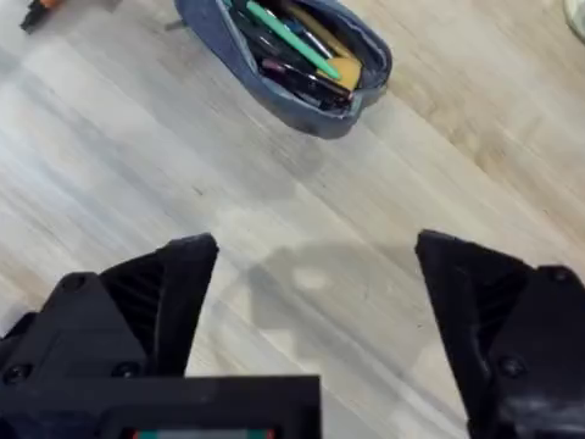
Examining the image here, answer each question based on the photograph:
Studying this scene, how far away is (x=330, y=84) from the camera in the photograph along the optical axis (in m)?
0.425

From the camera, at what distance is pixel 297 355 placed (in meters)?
0.461

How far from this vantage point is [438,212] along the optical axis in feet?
1.518

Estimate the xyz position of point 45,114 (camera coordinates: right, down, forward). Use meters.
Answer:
(-0.251, -0.108, 0.465)

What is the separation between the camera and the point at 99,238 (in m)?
0.464

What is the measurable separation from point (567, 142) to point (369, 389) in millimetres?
337

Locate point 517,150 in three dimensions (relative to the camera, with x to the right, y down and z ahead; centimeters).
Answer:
(24.0, -7.4, 46.3)

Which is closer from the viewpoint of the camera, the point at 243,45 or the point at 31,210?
the point at 243,45

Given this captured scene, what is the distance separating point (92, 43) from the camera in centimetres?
46.6

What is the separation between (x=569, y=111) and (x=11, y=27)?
1.939 ft

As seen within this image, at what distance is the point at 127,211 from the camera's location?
46.4cm

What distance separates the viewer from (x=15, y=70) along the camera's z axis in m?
0.466

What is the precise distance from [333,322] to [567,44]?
391 millimetres

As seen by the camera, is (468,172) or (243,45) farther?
(468,172)

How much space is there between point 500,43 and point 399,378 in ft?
1.221

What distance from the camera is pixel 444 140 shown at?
463mm

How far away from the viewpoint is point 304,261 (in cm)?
46.3

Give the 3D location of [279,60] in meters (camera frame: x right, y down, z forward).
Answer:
(-0.012, -0.153, 0.428)

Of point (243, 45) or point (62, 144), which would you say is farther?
point (62, 144)

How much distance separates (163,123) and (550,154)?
16.10 inches

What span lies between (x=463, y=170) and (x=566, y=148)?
11.5 cm
